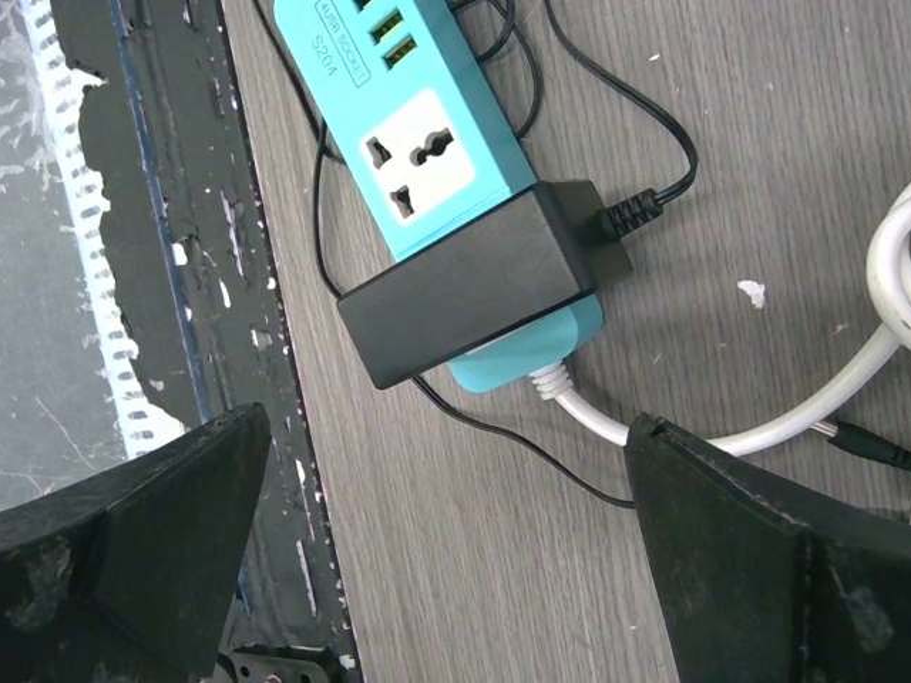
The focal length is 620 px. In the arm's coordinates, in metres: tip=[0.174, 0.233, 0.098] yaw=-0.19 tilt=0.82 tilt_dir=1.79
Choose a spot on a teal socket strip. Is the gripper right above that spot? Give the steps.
Teal socket strip: at (430, 128)
Spot straight below the gripper: (516, 382)
Offset right in the image ≈ -0.028 m
Offset up in the image ≈ 0.082 m
Image right, in the arm's axes = (cos(yaw), sin(yaw)) = (cos(-0.19), sin(-0.19)) = (0.982, -0.189)
Image up, in the arm's axes = (-sin(yaw), cos(yaw)) = (0.189, 0.982)
Move = offset right × image right + offset up × image up = -0.028 × (0.982, -0.189) + 0.082 × (0.189, 0.982) = (-0.012, 0.086) m
New position = tip + move = (0.174, 0.233) + (-0.012, 0.086) = (0.162, 0.319) m
Distance to move = √((-0.012)² + 0.086²) = 0.087 m
Lined up (within 0.02 m)? 0.087 ≥ 0.02, so no
